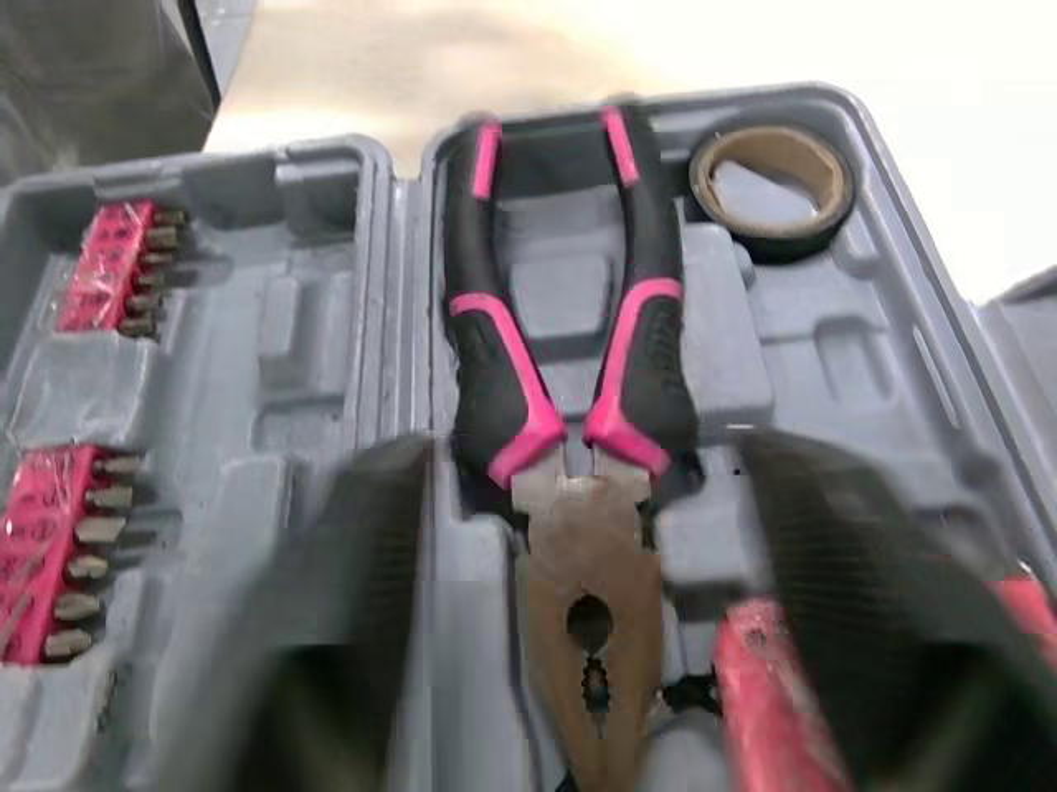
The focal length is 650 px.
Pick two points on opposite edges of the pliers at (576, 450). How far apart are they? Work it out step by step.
Physical size ≈ 4.9 cm
Edges: (459, 461), (696, 440)
Size in pixels = √((696 − 459)² + (461 − 440)²) = 238 px
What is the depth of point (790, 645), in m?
0.097
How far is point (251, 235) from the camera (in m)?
0.190
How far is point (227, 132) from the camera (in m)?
0.223
